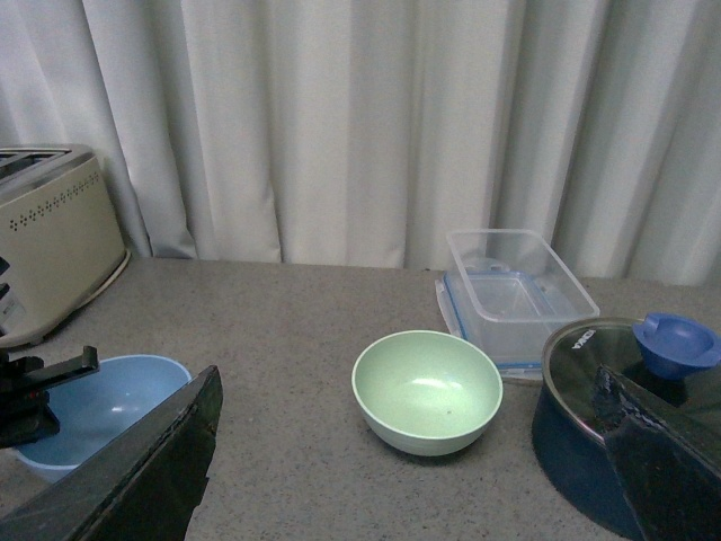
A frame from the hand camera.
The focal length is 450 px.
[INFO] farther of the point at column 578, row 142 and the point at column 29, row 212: the point at column 578, row 142
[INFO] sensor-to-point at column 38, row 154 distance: 581 millimetres
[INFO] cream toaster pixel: column 51, row 241
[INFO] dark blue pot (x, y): column 569, row 452
